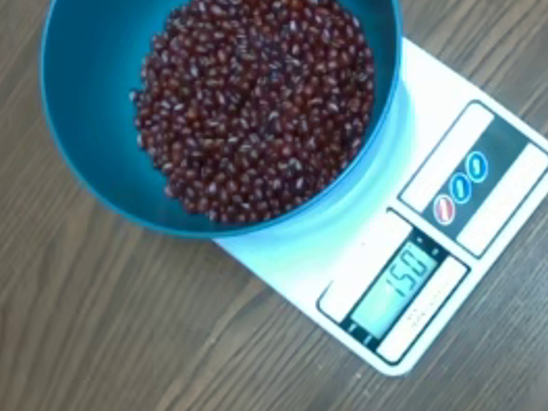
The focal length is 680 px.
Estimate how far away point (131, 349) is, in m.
0.40
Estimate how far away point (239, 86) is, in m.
0.35
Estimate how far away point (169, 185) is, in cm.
34.9
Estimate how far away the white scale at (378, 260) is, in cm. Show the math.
Actual size ≈ 15.2 cm
Opposite edges: (308, 314), (482, 92)
Size in the image = √((482 - 308)² + (314 - 92)²) = 282 px
Distance from the camera = focal length × actual size / size in the image = 680 × 15.2 / 282 = 36.7 cm
